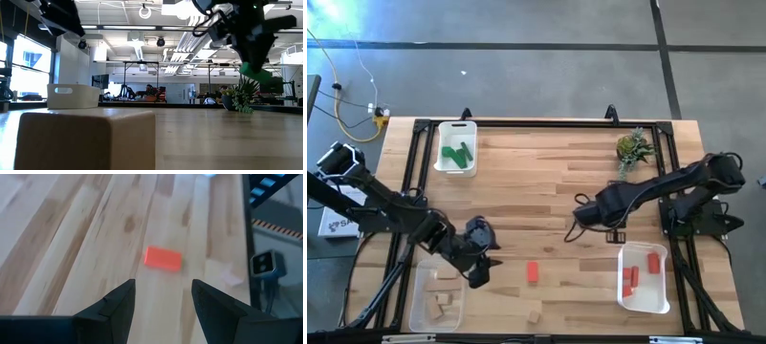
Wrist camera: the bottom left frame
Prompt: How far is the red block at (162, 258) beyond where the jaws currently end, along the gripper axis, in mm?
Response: 147

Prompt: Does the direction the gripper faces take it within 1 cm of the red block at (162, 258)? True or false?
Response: false

